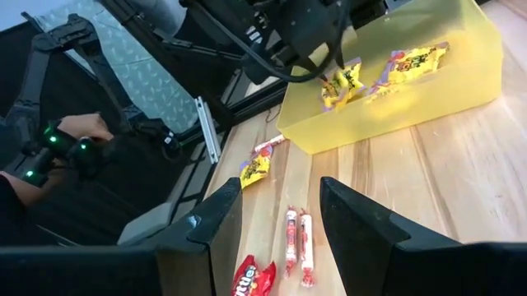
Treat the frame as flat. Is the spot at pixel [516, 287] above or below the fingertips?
Below

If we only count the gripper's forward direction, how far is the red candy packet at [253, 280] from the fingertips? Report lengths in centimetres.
Approximately 13 cm

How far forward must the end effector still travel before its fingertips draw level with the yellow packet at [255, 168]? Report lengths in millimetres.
Approximately 312 mm

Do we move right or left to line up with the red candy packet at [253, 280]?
Left

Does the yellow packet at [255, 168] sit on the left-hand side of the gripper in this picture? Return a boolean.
True

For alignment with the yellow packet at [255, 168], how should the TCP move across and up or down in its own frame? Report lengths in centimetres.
2 cm left; 14 cm down

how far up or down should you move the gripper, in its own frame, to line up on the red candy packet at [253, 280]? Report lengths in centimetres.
18 cm down

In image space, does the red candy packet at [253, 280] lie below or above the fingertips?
Below

